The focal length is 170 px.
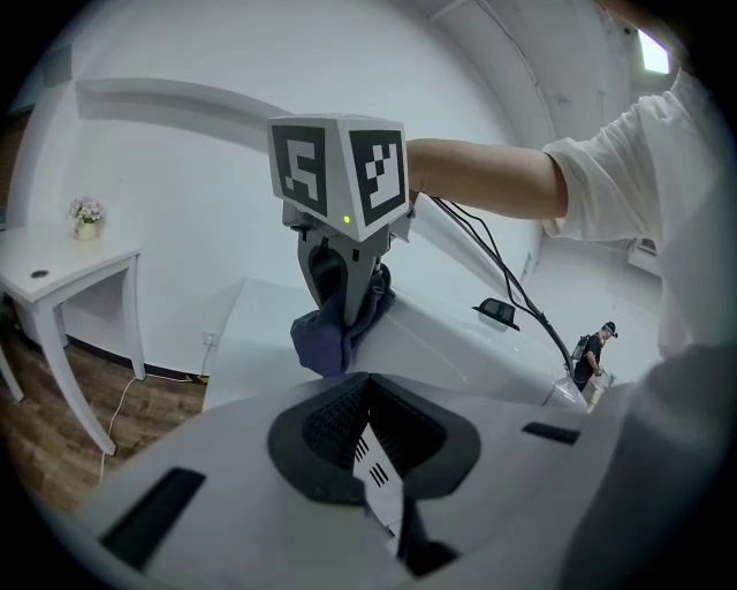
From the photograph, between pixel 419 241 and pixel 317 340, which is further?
pixel 419 241

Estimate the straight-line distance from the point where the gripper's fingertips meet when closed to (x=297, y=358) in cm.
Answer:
35.7

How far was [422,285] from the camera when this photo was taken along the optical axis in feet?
4.424

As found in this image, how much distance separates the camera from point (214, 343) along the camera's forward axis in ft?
2.380

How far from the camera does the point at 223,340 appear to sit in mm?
335

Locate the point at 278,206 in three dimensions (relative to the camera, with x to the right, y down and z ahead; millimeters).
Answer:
(-424, -400, 716)

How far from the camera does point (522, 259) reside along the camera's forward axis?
6.951 feet

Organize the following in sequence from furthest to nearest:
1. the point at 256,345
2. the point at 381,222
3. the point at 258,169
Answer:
the point at 258,169 → the point at 256,345 → the point at 381,222

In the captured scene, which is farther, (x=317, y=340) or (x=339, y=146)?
(x=317, y=340)

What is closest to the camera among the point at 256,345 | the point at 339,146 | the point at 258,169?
the point at 339,146

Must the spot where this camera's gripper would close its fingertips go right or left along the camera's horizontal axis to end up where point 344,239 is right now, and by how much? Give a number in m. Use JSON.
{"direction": "left", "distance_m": 0.028}

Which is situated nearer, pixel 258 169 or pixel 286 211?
pixel 286 211

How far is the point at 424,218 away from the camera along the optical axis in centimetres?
114.9

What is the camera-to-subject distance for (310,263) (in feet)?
0.583

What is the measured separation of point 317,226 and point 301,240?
0.142 feet

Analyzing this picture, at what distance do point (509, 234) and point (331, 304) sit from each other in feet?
7.644

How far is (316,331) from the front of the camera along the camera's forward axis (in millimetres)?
174

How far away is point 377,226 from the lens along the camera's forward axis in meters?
0.103

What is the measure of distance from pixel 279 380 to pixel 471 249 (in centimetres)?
172.3

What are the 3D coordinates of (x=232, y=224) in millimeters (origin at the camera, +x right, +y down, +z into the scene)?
(-617, -307, 640)

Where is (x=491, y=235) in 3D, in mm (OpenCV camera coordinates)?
(1119, -517, 1364)

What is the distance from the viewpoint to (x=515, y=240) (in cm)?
178.8

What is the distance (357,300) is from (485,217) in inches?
65.63

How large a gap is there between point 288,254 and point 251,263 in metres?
0.185

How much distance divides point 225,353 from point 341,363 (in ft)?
1.007

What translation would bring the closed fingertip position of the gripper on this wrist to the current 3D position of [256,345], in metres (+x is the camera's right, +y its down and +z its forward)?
(-0.284, 0.077, 0.266)

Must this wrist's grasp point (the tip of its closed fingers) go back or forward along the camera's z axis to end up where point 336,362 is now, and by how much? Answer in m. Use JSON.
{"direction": "forward", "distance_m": 0.073}
